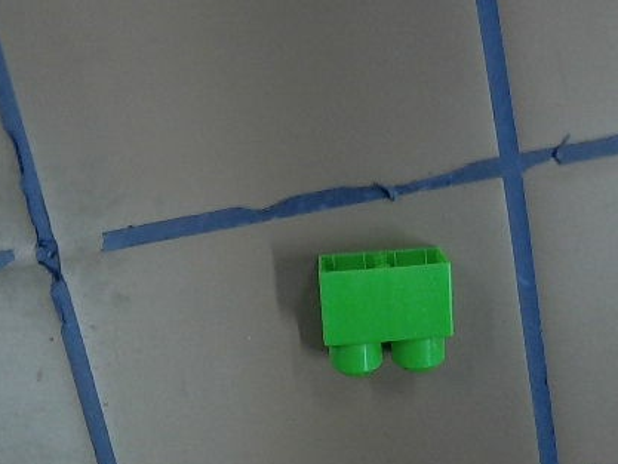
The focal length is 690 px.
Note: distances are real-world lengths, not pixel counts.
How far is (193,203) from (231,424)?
0.402 feet

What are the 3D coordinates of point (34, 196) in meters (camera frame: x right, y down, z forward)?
(-0.137, -0.018, 0.346)

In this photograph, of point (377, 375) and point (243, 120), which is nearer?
point (243, 120)

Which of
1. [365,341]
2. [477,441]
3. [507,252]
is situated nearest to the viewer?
[365,341]

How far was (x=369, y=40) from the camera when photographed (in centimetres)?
33.0

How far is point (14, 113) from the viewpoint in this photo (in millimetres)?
338

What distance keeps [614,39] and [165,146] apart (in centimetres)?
22.6

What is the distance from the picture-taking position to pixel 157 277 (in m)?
0.35

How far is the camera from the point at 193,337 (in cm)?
36.2

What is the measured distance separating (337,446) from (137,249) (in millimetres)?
152

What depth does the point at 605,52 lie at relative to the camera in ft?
1.08

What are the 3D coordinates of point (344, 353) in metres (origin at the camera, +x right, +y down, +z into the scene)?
(0.017, 0.059, 0.330)

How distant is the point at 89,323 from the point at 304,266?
11.6 cm

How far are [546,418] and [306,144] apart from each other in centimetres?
19.8

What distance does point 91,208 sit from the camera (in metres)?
0.35

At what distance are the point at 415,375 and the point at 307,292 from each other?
74 mm

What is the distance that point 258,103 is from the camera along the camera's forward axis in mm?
336

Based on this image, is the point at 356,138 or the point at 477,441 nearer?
the point at 356,138

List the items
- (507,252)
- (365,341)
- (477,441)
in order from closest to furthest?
(365,341) → (507,252) → (477,441)

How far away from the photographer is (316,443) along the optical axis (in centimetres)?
37.5

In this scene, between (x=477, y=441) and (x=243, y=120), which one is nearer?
(x=243, y=120)

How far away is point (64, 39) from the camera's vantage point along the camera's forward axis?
33.0 centimetres

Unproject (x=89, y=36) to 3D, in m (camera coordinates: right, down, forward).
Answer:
(-0.104, -0.093, 0.330)
